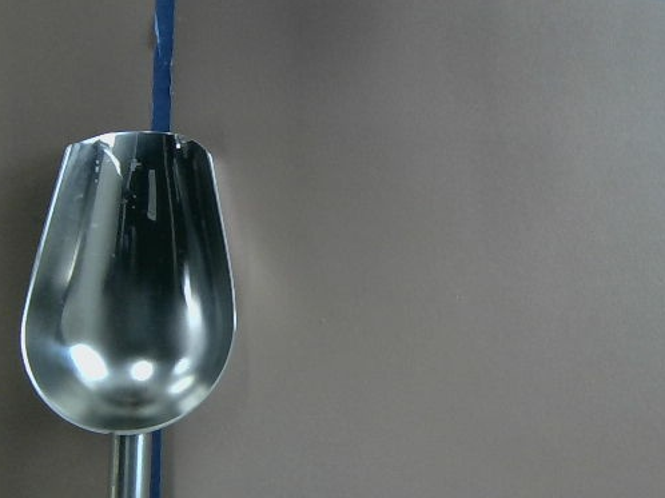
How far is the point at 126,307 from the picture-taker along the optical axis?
0.995 ft

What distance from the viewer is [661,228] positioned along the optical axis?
0.336 m

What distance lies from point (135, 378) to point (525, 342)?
0.205 m

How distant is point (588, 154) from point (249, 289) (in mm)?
199

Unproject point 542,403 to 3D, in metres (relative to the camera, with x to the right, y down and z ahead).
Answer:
(0.117, 0.086, 0.340)

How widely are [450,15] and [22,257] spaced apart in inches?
10.31

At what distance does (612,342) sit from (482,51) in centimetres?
17.5

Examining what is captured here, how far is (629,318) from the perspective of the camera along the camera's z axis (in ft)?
1.110

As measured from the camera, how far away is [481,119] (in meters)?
0.331

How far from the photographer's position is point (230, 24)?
0.327m

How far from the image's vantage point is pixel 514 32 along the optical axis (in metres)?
0.329

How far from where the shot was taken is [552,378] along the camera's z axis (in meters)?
0.340

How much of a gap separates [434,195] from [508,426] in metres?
0.135

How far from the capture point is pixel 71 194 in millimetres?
307

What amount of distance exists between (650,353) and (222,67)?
0.282m

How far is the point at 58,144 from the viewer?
0.330m

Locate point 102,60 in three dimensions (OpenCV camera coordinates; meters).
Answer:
(-0.121, -0.099, 0.327)

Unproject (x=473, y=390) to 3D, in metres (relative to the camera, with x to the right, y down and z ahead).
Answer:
(0.078, 0.078, 0.339)
